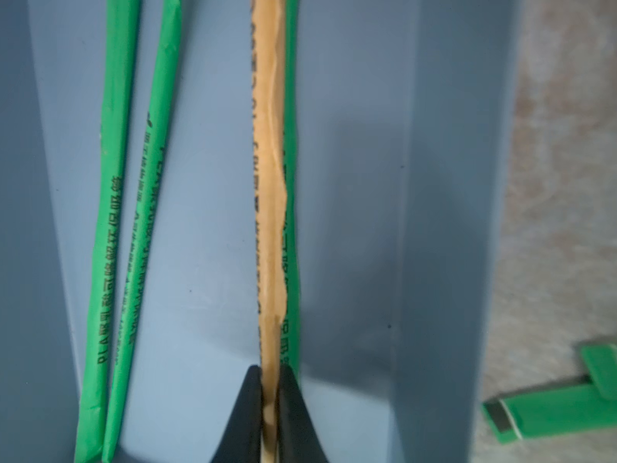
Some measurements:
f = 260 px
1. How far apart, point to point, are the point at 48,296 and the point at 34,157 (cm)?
6.6 centimeters.
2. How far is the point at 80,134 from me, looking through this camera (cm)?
11.2 centimeters.
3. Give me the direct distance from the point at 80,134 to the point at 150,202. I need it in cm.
5.2 centimeters.
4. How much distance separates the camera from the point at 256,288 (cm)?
10.9 centimeters.
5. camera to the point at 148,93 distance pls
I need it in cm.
10.4 centimeters.
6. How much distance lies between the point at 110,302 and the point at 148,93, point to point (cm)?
9.5 centimeters.
